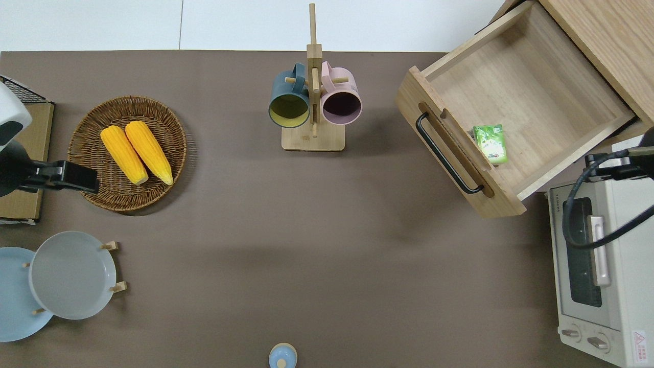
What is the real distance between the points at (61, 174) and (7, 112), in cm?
10.1
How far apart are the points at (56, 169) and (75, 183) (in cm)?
2.7
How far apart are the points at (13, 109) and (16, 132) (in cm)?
2.5
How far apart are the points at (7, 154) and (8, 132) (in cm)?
4.9
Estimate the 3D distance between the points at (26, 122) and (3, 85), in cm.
4.5
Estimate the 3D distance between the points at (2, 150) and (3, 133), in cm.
4.5
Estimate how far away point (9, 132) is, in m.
0.356
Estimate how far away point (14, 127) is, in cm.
35.5
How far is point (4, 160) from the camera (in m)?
0.384
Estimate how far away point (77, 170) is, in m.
0.453
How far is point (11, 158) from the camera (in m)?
0.392
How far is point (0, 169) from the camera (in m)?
0.380
